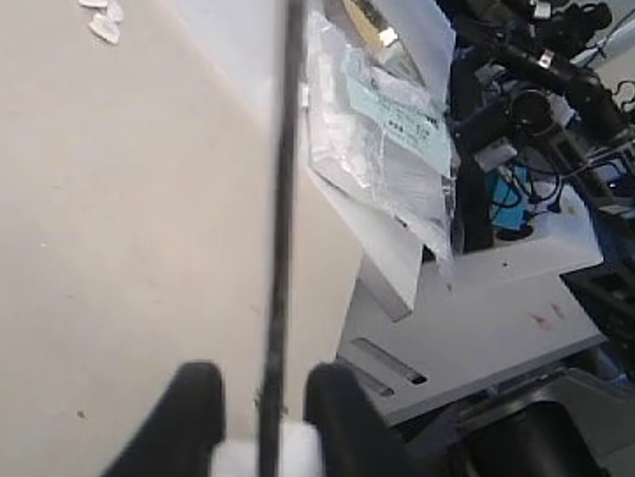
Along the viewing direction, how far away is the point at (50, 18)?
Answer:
0.642 m.
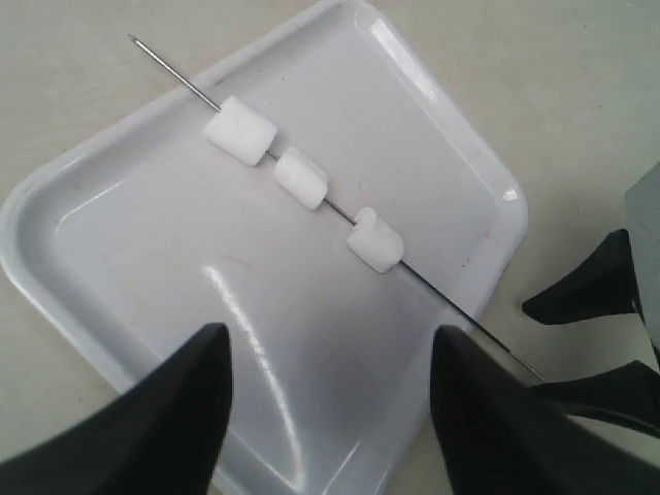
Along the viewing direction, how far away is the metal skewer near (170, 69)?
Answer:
0.248 m.
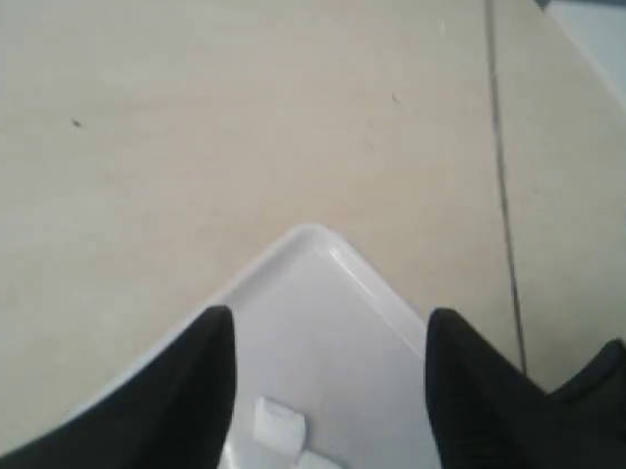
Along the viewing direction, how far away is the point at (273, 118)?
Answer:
0.476 m.
